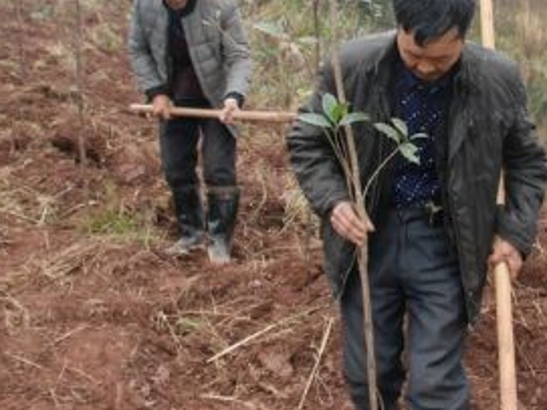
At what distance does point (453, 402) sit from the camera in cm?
281

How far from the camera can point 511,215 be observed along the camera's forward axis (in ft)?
9.36

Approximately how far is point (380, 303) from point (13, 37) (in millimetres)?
7119

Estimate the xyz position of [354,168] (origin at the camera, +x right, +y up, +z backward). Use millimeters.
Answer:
(196, 88, -2691)

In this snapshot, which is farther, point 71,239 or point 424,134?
point 71,239

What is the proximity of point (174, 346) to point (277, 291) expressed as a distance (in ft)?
1.79

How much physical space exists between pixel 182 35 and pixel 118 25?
17.8 feet

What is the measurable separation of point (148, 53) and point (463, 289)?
2.42 metres

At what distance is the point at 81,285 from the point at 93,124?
2259 millimetres

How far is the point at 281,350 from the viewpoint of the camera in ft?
13.5

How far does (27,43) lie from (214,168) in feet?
15.7

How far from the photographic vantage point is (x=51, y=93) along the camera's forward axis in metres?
7.57

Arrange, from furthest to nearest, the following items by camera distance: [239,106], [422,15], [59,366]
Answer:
[239,106] → [59,366] → [422,15]

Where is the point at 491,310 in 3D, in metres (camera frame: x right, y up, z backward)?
(0.82, -0.39, -4.12)

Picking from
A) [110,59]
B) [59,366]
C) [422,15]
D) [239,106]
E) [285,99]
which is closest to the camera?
[422,15]

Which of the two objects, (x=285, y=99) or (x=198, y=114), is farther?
(x=285, y=99)

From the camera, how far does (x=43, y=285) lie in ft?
15.8

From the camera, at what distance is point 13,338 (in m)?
4.11

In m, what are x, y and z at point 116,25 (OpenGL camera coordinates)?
(-1.36, 1.57, -9.98)

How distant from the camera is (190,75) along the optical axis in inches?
190

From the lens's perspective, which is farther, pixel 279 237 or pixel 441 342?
pixel 279 237

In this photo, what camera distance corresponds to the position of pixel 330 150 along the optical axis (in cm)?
293

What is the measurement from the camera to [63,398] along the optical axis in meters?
3.80
